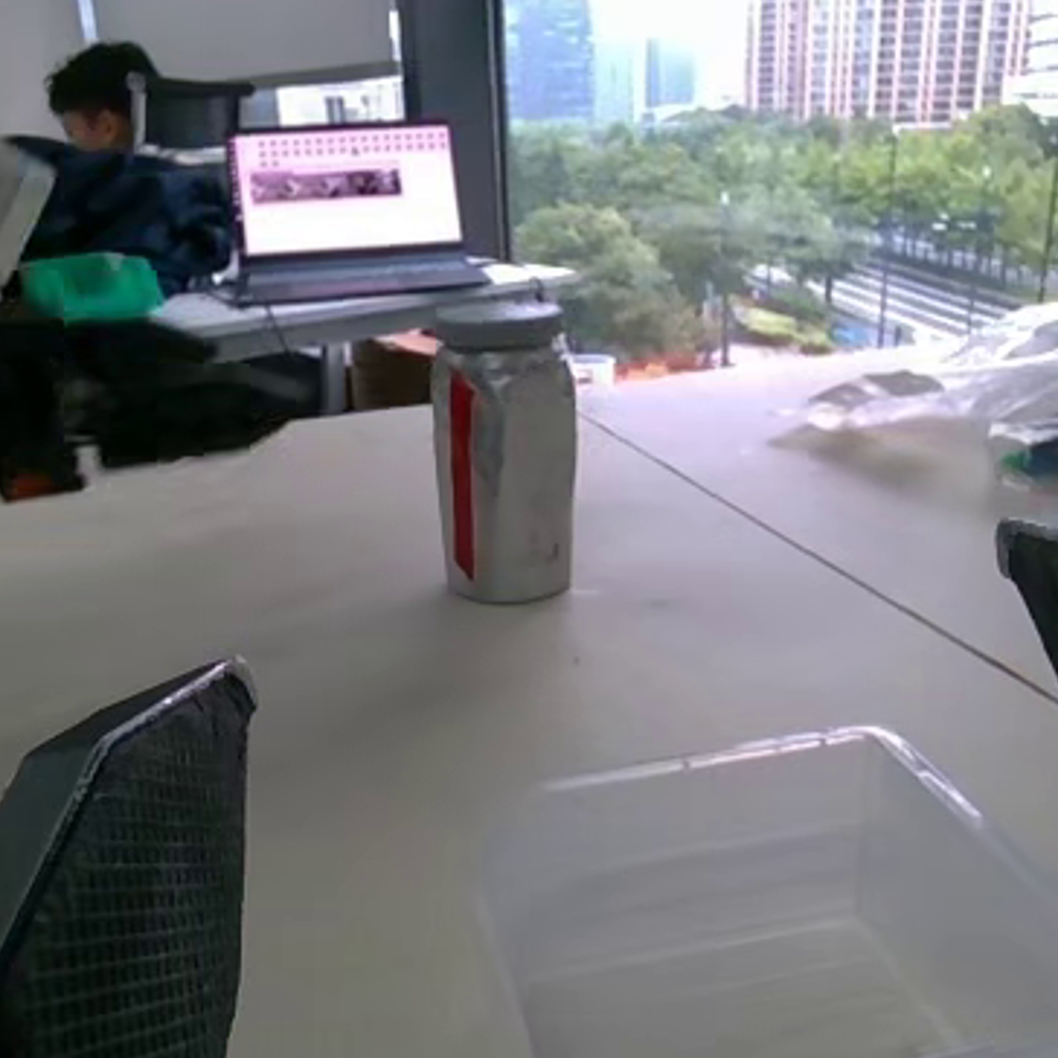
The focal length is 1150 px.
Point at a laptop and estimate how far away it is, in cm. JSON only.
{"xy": [344, 204], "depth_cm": 168.0}
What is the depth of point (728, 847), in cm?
27.0
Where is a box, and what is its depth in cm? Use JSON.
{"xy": [751, 937], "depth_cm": 26.5}
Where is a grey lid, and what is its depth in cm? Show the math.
Pixel: (513, 321)
Endpoints: (437, 326), (562, 326)
Apparent size = 562 - 437 = 125 px
Actual size ~ 4.9 cm
Distance from the camera = focal length * actual size / apparent size = 1150 * 4.9 / 125 = 45.1 cm
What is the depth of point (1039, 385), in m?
0.57
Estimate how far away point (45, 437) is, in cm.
35.2
